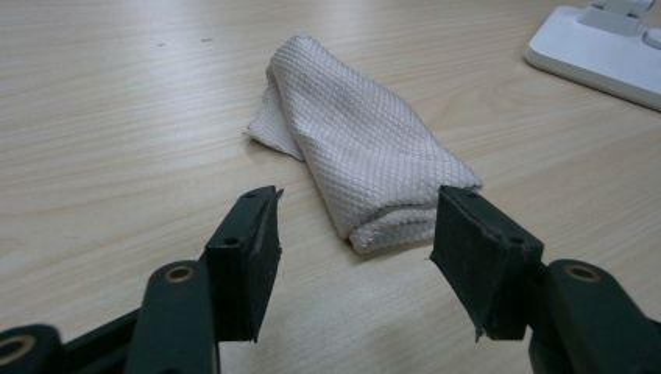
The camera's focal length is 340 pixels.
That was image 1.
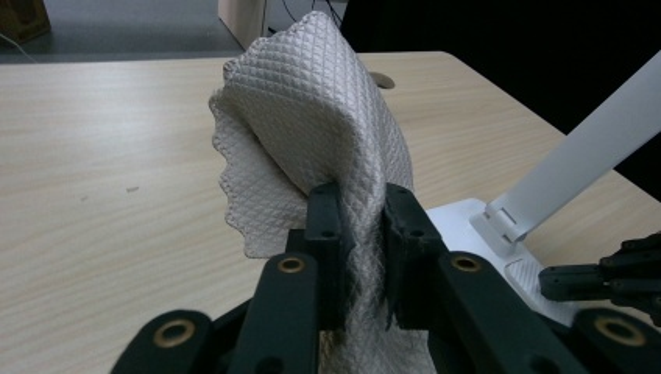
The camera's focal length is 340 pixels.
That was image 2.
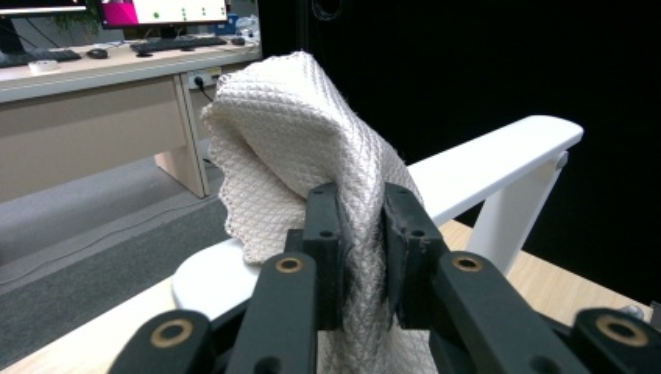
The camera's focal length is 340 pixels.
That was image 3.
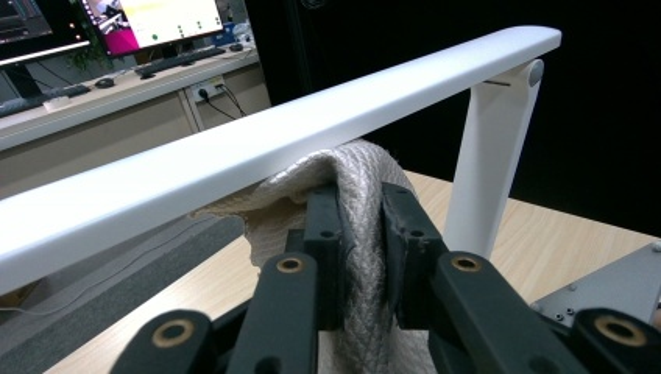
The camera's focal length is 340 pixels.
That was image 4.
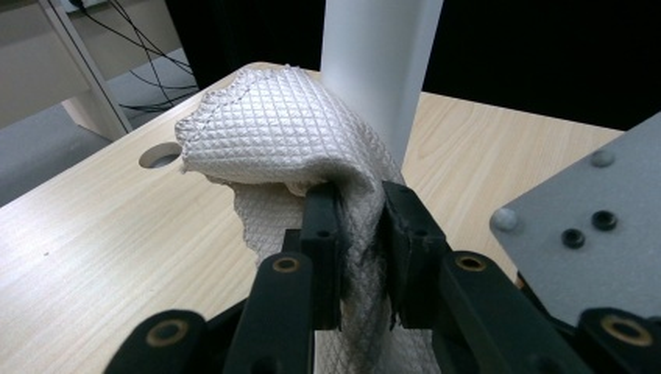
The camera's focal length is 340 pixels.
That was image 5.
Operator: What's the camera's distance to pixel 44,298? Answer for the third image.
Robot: 49.4 in
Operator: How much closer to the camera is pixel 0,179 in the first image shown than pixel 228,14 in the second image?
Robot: 68.1 in
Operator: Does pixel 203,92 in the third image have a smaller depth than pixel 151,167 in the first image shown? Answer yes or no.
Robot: No
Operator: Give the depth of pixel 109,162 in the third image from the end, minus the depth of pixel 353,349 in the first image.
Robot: 51.3 in
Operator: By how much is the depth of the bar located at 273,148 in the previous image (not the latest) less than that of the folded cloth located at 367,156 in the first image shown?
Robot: 2.5 in
